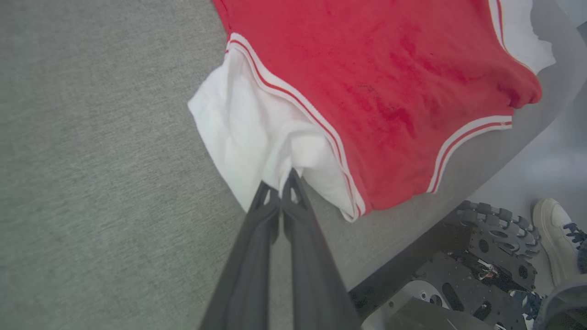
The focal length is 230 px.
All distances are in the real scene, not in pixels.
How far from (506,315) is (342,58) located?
0.60 meters

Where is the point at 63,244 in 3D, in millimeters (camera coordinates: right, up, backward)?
(-133, -50, -123)

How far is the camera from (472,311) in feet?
1.32

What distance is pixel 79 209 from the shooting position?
0.13 meters

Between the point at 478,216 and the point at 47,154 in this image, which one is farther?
the point at 478,216

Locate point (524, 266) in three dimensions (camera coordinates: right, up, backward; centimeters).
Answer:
(45.3, -20.9, -41.3)

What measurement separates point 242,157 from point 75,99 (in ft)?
0.38

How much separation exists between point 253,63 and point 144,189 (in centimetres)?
11.6

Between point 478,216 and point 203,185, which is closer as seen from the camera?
point 203,185

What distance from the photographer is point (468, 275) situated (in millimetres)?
423

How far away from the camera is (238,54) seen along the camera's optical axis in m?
0.16

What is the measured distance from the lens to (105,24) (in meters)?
0.16

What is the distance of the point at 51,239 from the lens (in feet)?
0.40

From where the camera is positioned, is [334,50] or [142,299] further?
[334,50]

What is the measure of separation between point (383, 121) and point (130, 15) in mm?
215

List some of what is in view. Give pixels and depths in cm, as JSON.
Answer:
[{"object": "white sleeve", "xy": [243, 123], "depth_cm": 15.0}]

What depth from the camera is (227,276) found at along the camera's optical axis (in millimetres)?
57

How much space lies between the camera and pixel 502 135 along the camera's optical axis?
0.25m
